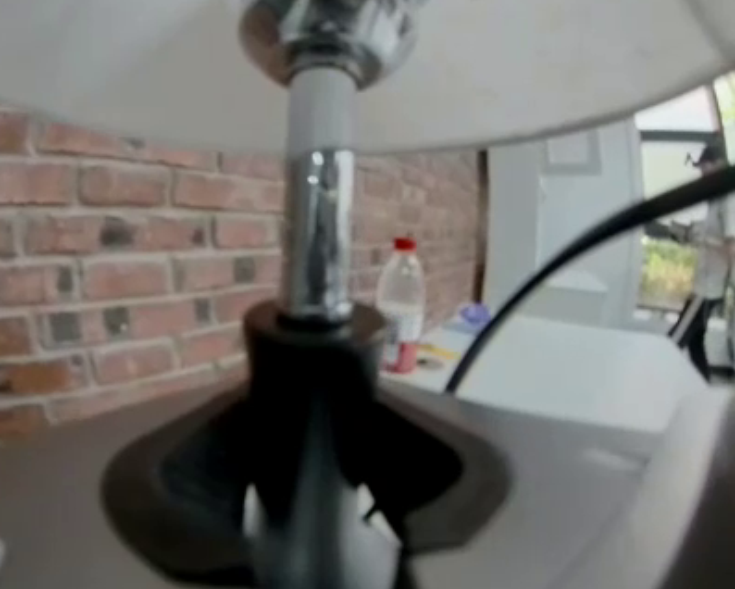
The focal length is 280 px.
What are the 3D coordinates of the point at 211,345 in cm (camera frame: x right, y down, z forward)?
(-23.0, 8.5, 38.3)

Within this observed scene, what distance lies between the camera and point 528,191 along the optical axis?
1255 millimetres

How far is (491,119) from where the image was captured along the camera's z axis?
0.113 metres

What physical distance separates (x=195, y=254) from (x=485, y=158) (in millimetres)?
1542

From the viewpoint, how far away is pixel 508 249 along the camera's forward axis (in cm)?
137.1

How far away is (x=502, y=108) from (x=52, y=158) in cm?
40.9

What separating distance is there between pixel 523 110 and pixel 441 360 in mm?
478

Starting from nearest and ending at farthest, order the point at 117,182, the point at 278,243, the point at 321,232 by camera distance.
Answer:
the point at 321,232
the point at 117,182
the point at 278,243

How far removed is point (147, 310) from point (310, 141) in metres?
0.361

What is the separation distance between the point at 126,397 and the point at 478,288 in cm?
158.8

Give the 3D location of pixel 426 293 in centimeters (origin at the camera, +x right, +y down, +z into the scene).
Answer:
(20.6, -0.1, 99.8)

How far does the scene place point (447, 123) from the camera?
0.114 metres

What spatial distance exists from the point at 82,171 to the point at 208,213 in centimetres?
17.5

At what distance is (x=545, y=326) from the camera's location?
28.96 inches

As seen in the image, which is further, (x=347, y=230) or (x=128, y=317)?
(x=128, y=317)

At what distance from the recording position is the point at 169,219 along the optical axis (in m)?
0.292

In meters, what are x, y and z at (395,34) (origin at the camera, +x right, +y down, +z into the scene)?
(0.011, -0.068, 0.056)

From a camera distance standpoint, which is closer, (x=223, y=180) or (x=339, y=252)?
(x=339, y=252)

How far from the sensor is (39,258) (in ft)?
0.572

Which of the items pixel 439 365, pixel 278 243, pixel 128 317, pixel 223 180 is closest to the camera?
pixel 128 317

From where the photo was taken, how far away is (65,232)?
0.632ft

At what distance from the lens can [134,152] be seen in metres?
0.233

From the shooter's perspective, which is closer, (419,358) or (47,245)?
(47,245)
